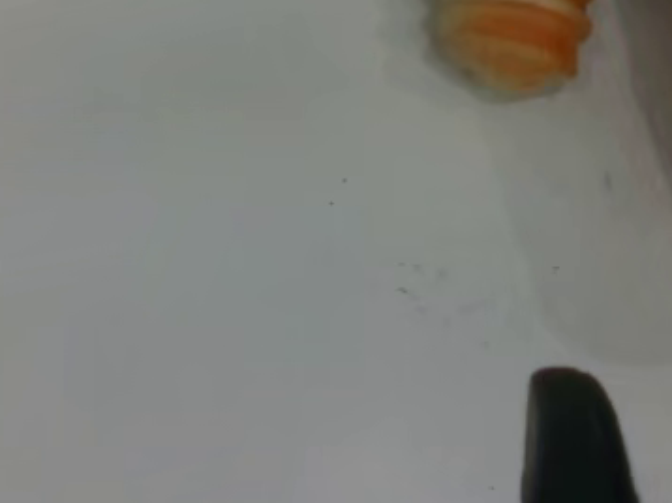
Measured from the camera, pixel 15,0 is 43.3 centimeters away.
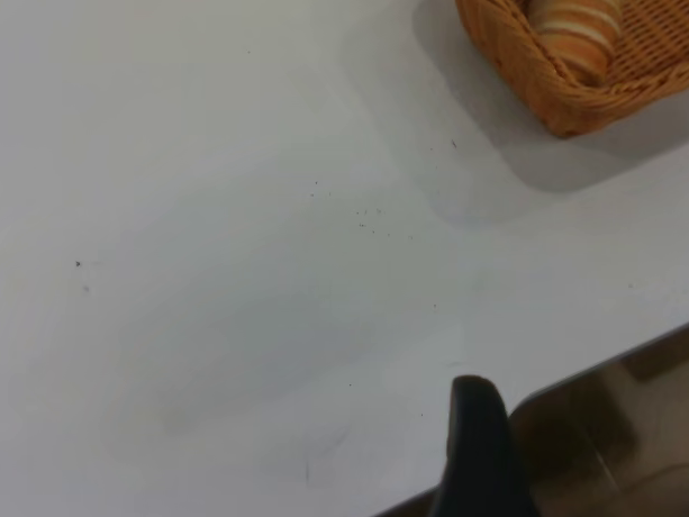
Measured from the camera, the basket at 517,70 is 46.0 centimeters away.
